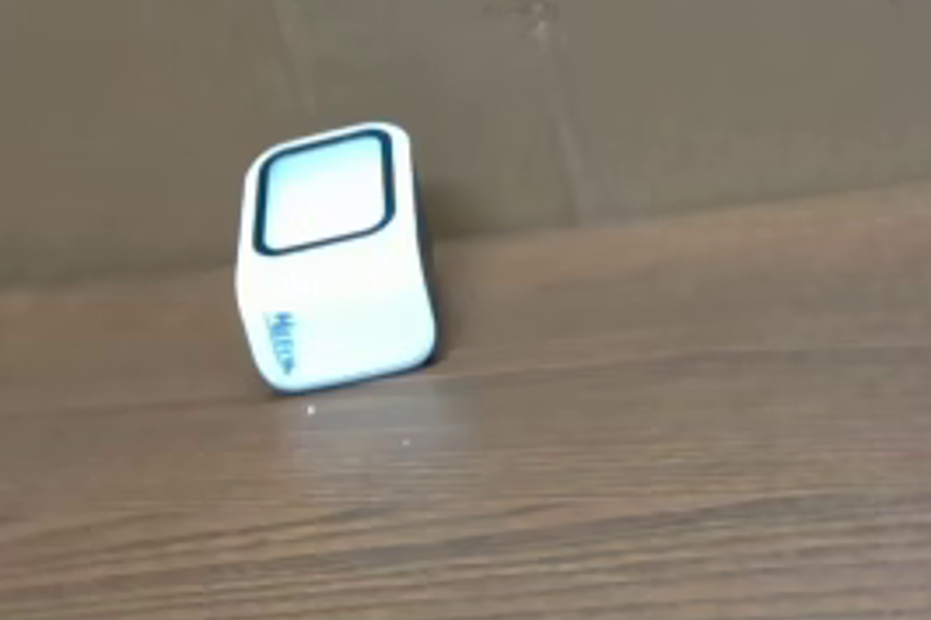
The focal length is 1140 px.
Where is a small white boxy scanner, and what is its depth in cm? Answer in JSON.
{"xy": [337, 302], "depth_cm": 53.2}
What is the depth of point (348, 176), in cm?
57.6
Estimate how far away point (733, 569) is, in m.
0.369
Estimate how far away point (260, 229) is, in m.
0.563
